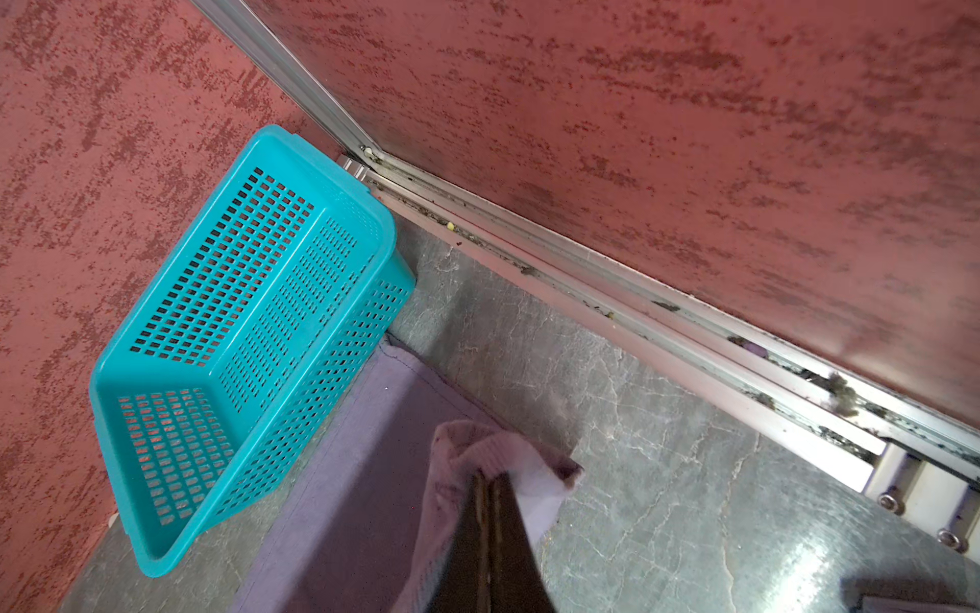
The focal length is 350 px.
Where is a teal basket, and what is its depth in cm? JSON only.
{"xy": [243, 343], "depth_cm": 46.1}
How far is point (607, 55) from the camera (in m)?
0.153
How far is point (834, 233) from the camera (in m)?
0.164
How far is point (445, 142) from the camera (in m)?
0.358
